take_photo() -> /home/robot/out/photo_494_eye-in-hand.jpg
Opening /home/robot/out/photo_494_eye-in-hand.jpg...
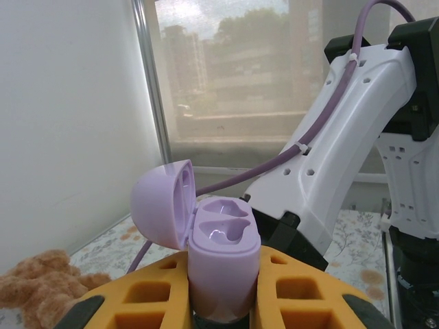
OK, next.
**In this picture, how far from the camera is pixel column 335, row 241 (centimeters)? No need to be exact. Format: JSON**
{"value_cm": 62}

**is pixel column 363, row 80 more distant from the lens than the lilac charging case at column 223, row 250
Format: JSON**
{"value": true}

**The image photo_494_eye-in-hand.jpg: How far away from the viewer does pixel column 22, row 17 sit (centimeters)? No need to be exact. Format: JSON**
{"value_cm": 63}

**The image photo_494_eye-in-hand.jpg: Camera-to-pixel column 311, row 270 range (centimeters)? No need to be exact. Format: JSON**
{"value_cm": 8}

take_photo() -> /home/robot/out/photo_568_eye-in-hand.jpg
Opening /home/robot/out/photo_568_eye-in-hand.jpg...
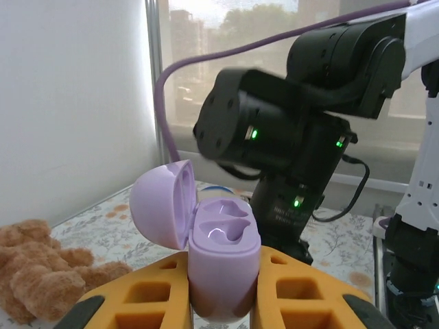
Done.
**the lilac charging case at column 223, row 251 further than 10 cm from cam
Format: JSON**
{"value": false}

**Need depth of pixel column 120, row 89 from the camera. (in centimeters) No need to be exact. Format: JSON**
{"value_cm": 85}

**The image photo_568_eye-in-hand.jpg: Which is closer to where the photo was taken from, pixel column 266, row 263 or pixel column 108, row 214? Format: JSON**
{"value": "pixel column 266, row 263"}

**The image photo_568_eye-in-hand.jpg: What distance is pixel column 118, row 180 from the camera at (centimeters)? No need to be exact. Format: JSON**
{"value_cm": 91}

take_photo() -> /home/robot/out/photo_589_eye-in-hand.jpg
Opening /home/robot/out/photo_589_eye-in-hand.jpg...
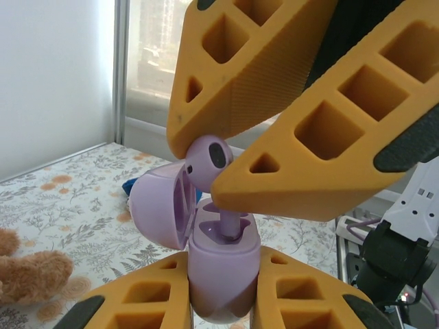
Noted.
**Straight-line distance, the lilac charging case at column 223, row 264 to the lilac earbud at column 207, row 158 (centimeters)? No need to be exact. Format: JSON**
{"value_cm": 3}

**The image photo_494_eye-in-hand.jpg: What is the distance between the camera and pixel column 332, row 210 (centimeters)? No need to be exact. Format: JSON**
{"value_cm": 20}

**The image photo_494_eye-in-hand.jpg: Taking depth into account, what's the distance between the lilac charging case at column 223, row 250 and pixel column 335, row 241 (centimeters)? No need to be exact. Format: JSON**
{"value_cm": 63}

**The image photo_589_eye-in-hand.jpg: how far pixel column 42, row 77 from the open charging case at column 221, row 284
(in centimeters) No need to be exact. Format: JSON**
{"value_cm": 75}

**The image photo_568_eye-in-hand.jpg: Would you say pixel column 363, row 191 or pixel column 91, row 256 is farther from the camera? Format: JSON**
{"value": "pixel column 363, row 191"}

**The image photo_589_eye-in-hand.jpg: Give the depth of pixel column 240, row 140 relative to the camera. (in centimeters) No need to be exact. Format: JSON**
{"value_cm": 79}

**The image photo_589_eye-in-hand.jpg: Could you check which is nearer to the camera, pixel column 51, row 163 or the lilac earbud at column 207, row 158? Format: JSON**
{"value": "lilac earbud at column 207, row 158"}

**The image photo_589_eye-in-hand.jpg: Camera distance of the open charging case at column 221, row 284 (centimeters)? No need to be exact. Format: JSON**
{"value_cm": 7}

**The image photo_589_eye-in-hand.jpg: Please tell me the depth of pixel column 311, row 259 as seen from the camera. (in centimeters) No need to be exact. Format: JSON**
{"value_cm": 53}

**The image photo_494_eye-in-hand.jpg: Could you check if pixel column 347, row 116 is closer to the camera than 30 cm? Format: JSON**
{"value": true}

